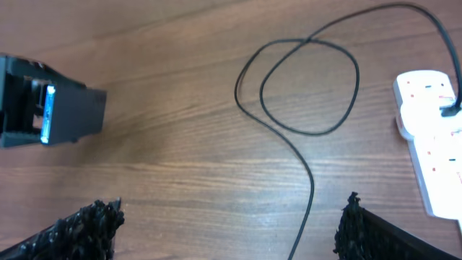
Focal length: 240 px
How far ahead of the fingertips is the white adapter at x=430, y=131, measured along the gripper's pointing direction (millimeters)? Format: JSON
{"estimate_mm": 198}
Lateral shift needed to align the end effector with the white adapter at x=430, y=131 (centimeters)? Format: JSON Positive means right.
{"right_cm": 25.6}
